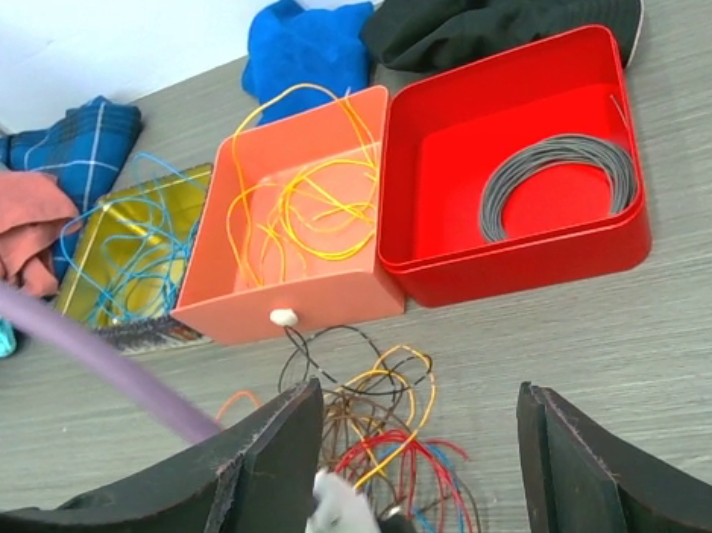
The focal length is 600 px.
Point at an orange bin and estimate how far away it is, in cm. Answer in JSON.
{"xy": [254, 264], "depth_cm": 56.3}
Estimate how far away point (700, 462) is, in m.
0.34
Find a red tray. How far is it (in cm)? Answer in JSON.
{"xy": [460, 120], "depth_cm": 52.6}
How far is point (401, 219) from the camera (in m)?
0.47
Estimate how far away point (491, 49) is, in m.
0.48
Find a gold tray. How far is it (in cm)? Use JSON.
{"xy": [122, 214], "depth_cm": 64.5}
